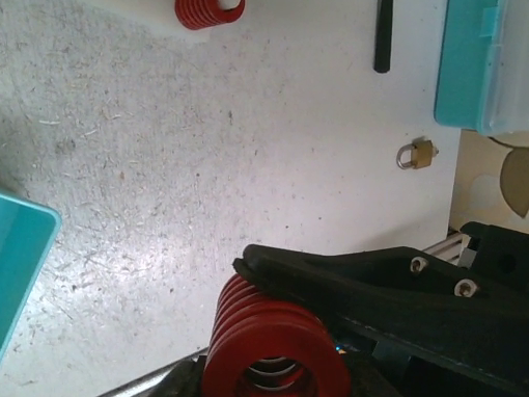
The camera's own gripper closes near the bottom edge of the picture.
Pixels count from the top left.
(1) How far to go forward till I'm level with the small red spring at pixel column 199, row 10? Reply in plain English.
Solution: Ignoring sideways offset, the small red spring at pixel column 199, row 10 is ahead of the fingertips along the tool axis by 25.1 cm.
(2) Homework: given the wrist camera view, must the robot's hand move up or down to point directly at the small red spring at pixel column 199, row 10? Reply in plain English.
Solution: For the jaws to point directly at the small red spring at pixel column 199, row 10, the camera frame direction is up.
(3) How big is the sideways gap from the hand to the large red spring at pixel column 275, row 375, and which way? Reply in plain English.
Solution: The lateral offset of the large red spring at pixel column 275, row 375 from the gripper fingertips is 0.1 cm left.
(4) How far laterally do the gripper fingers have to travel to be aligned with the small red spring at pixel column 199, row 10? Reply in plain English.
Solution: Taken left-right from the claw, the small red spring at pixel column 199, row 10 is located 5.7 cm left.
